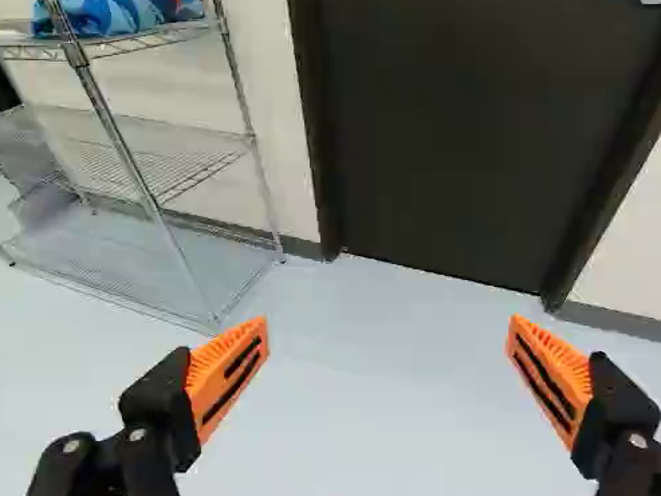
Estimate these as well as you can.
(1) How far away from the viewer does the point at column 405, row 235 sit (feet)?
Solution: 4.3 ft.
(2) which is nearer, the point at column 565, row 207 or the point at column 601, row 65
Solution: The point at column 601, row 65.
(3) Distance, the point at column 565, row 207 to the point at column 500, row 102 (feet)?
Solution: 1.3 ft.
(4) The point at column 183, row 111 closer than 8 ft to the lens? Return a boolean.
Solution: True
